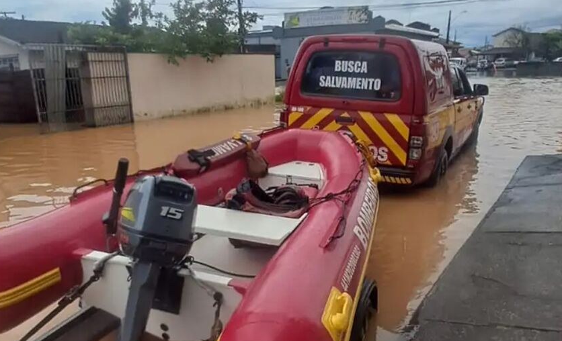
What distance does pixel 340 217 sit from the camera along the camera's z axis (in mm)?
2741

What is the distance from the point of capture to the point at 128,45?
15471 millimetres

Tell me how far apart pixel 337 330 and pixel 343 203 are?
46.7 inches

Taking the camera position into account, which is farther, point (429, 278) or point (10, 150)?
point (10, 150)

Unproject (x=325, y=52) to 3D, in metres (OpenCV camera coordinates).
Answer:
(0.51, -1.36, 5.88)

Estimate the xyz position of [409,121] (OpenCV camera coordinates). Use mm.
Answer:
(1367, -524, 5429)

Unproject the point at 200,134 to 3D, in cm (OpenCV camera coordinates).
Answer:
(-186, -83, 1160)

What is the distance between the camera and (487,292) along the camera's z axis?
11.1 feet

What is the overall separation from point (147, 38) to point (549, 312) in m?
14.7

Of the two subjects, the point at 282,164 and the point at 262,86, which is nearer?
the point at 282,164

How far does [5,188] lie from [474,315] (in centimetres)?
602

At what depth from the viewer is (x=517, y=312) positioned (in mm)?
3078

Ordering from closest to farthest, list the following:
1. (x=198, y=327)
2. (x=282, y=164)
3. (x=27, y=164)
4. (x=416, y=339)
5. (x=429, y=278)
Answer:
(x=198, y=327) → (x=416, y=339) → (x=429, y=278) → (x=282, y=164) → (x=27, y=164)

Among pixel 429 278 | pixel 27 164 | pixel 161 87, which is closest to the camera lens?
pixel 429 278

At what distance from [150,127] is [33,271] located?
10.9 m

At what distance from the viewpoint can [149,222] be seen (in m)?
2.06

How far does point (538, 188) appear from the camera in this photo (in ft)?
19.5

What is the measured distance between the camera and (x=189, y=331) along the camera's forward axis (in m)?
2.37

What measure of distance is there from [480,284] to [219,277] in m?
2.06

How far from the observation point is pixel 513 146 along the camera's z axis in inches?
368

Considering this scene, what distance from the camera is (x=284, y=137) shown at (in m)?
4.96

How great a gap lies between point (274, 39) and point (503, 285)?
39575 millimetres
